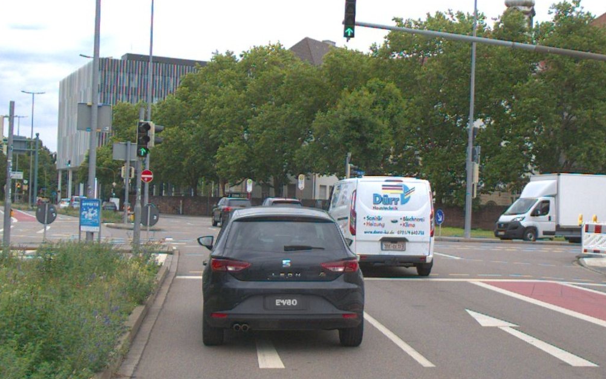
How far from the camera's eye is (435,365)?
9.54m

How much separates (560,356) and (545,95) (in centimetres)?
7098

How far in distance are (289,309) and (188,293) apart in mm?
7277

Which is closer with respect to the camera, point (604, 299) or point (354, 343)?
point (354, 343)

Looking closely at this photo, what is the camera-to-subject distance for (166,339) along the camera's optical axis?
1110 centimetres

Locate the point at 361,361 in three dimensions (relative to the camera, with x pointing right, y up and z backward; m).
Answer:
(0.59, -1.64, -9.76)

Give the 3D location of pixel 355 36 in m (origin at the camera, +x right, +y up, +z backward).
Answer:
(1.28, 3.55, -23.80)

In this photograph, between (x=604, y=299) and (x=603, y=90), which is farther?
(x=603, y=90)

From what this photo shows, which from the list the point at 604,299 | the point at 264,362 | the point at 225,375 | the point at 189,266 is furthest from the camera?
the point at 189,266

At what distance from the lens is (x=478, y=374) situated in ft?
30.1

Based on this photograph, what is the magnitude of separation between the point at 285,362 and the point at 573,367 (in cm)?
282

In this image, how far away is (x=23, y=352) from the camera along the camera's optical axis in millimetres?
6665

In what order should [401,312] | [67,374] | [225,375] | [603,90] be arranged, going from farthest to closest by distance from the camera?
[603,90], [401,312], [225,375], [67,374]

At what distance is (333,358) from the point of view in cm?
984

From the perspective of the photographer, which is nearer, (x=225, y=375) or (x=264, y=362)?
(x=225, y=375)

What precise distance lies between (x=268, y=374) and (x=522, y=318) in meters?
5.75

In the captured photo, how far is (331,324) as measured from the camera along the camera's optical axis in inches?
370

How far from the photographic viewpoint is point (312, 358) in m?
9.89

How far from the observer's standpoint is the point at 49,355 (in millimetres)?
6693

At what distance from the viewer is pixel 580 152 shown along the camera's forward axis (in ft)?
257

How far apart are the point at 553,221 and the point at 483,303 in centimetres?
3122

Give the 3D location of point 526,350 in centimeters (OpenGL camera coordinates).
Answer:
(245, -168, -1069)

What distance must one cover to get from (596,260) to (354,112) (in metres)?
42.7
